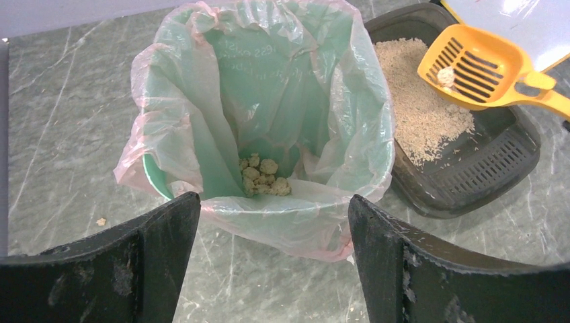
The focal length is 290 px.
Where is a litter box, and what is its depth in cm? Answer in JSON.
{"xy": [458, 182], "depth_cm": 43.1}
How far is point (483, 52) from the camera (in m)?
0.371
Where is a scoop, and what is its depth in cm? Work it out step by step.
Pixel: (489, 63)
Edges: (488, 107), (513, 43)
Size in the image = √((513 - 488)² + (107 - 43)²) = 69 px
Actual size ≈ 8.7 cm
Distance from the camera = focal length · actual size / size in the image = 290 · 8.7 / 69 = 36.6 cm
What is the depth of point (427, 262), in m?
0.068
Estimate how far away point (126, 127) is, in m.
0.516
